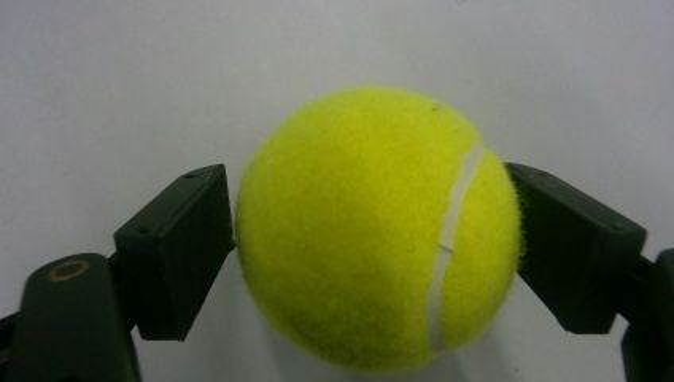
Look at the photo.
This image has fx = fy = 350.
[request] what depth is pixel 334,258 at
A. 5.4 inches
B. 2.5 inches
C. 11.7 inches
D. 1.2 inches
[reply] B. 2.5 inches
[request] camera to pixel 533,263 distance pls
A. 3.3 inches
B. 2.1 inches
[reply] A. 3.3 inches
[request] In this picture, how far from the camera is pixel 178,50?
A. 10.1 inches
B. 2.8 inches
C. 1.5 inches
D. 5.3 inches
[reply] D. 5.3 inches
